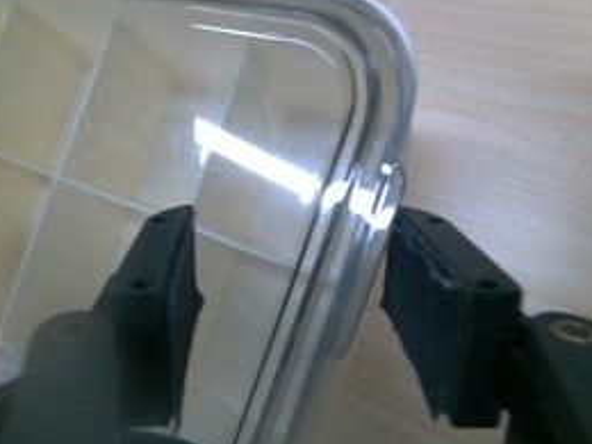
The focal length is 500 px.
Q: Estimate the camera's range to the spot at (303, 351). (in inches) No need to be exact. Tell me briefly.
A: Relative to the camera, the spot at (303, 351) sits at a depth of 4 inches.
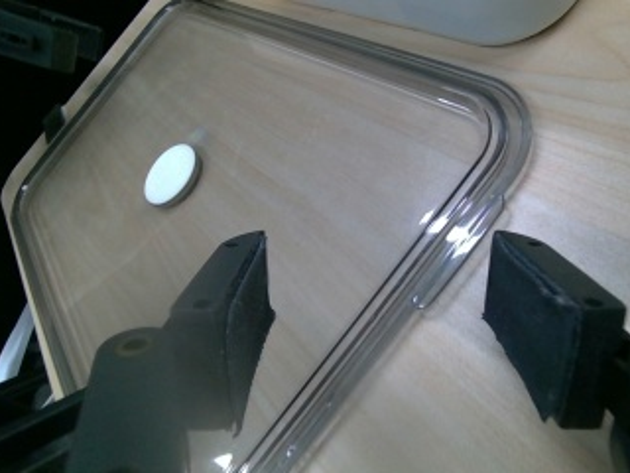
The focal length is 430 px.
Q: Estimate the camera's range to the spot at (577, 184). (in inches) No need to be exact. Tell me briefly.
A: Relative to the camera, the spot at (577, 184) sits at a depth of 5 inches.
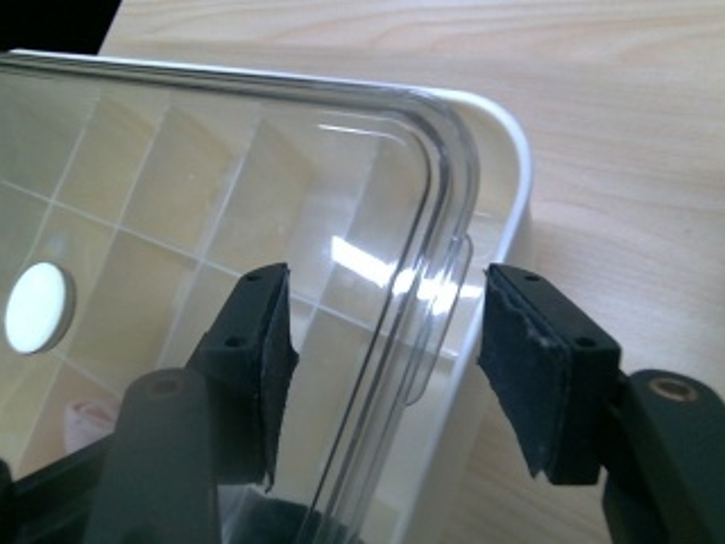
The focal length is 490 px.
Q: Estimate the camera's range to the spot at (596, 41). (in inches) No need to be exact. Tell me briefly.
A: Relative to the camera, the spot at (596, 41) sits at a depth of 8 inches.
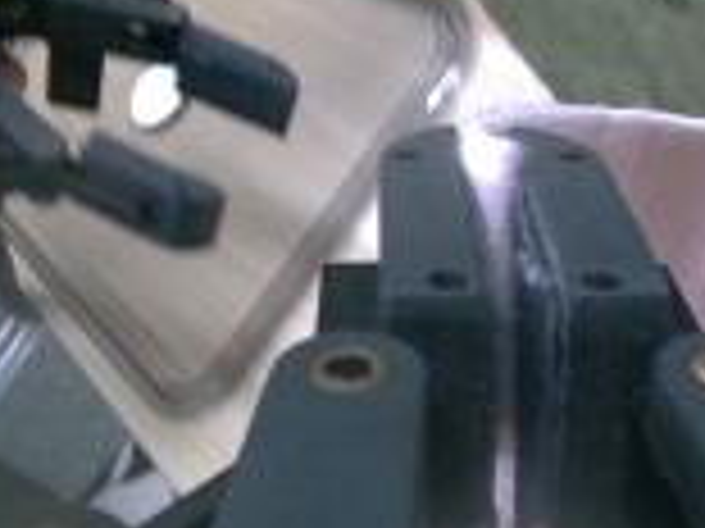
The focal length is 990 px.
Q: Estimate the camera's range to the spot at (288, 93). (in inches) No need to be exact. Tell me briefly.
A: Relative to the camera, the spot at (288, 93) sits at a depth of 12 inches.
